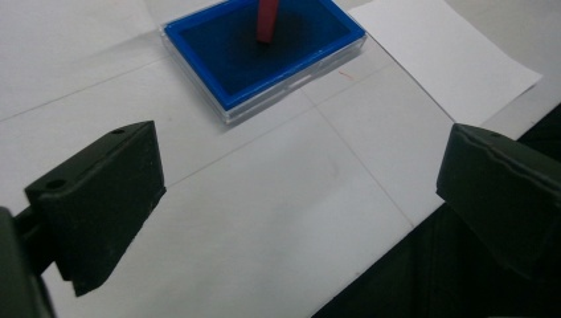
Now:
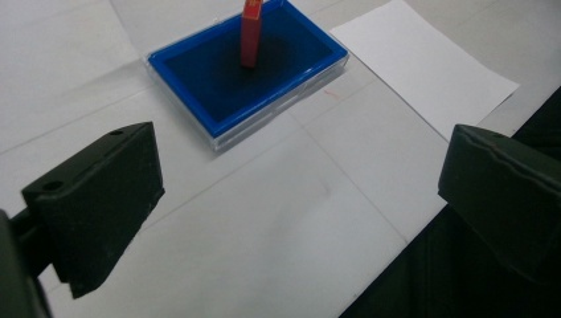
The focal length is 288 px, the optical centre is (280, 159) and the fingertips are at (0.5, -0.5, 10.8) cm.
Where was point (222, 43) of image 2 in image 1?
[239, 16]
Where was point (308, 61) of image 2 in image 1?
[325, 40]
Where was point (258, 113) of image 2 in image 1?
[271, 89]
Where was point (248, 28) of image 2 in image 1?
[266, 2]
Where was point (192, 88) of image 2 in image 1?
[206, 60]
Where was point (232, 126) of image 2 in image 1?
[244, 100]
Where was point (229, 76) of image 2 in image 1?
[244, 50]
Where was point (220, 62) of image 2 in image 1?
[235, 36]
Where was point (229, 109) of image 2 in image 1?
[242, 83]
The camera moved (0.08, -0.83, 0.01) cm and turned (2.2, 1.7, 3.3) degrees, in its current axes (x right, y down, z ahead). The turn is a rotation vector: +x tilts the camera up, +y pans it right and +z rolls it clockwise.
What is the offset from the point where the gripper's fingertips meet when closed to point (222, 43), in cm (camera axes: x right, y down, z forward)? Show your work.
Same point in image 1: (239, 16)
Lens distortion: small
Without the rotation = (239, 16) rotated by (-2.2, -1.7, -3.3) degrees = (223, 32)
Disparity in y = 32 − 43 = -11 px
Pixels from centre = 32 − 159 = -127 px
Depth = (focal length × move down − pixels from centre × move ahead) ÷ disparity = (288 × (-0.83) − (-127) × 0.01) ÷ (-11) = (-239.04 − (-1.27)) ÷ (-11) = -237.77 ÷ (-11) = 21.6 cm
Right of the camera = (x − centre x) × depth ÷ focal length = (222 − 280) × 21.6 ÷ 288 = -4.4 cm
Down from the camera = (y − centre y) × depth ÷ focal length = (43 − 159) × 21.6 ÷ 288 = -8.7 cm
Offset = (right, down, depth) − fingertips = (-4.4, -8.7, 21.6) − (0.5, -0.5, 10.8) = (-4.9, -8.2, 10.8) cm
Would closing now pinch that exact spot? no
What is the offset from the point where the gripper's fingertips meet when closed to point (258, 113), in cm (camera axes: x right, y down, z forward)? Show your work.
Same point in image 1: (271, 89)
Lens distortion: small, but the parallax is too slight for a reliable depth
Depth by eye ≈ 20.0 cm
Right of the camera = (x − centre x) × depth ÷ focal length = (258 − 280) × 20.0 ÷ 288 = -1.5 cm
Down from the camera = (y − centre y) × depth ÷ focal length = (113 − 159) × 20.0 ÷ 288 = -3.2 cm
Offset = (right, down, depth) − fingertips = (-1.5, -3.2, 20.0) − (0.5, -0.5, 10.8) = (-2.0, -2.7, 9.2) cm
Would closing now pinch that exact spot? no
